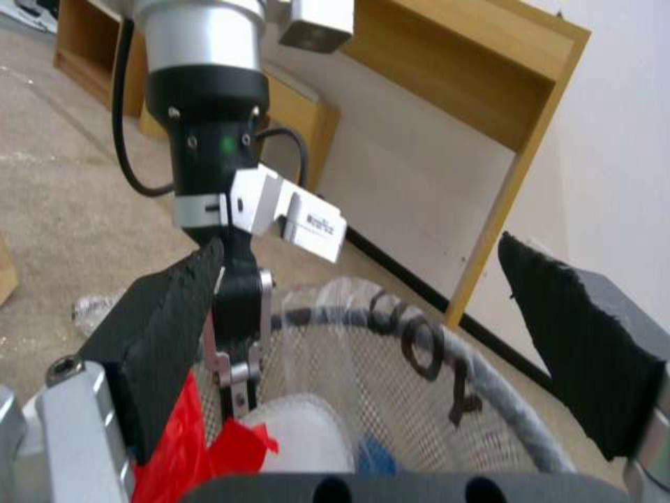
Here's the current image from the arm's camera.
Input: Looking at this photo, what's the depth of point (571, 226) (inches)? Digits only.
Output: 46.7
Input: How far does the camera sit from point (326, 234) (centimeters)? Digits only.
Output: 21.0
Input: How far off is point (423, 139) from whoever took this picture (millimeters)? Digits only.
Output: 1329
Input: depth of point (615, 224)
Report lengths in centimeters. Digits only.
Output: 113.6
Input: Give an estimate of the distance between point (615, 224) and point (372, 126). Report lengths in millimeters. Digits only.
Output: 889
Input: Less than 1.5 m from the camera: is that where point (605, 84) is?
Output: Yep
